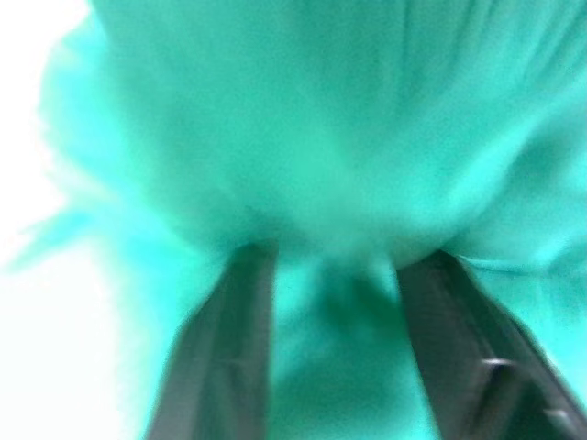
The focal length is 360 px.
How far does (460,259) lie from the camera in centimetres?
7.2

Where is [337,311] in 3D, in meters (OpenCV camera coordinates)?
(0.011, 0.023, 0.091)

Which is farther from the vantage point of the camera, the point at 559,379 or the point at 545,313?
the point at 545,313

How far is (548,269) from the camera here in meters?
0.090

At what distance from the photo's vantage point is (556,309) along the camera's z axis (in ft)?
0.303

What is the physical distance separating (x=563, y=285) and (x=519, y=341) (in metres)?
0.042

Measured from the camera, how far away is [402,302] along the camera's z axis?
79 mm

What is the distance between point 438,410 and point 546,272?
0.047m

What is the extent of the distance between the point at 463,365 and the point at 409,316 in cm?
1.5

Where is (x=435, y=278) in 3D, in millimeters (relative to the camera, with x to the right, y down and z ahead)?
(29, 12, 73)

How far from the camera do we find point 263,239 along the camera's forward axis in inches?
3.53

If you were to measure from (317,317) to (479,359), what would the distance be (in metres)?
0.040

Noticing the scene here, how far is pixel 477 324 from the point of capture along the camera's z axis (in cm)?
6.4

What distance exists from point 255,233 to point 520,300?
0.227ft

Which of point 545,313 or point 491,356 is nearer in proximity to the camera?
point 491,356

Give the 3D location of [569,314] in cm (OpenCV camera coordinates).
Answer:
(7.1, 2.5, 9.2)

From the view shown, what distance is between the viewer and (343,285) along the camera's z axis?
0.294 feet

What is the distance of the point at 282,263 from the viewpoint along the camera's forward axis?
88 millimetres

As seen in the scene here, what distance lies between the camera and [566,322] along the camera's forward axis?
0.092 m
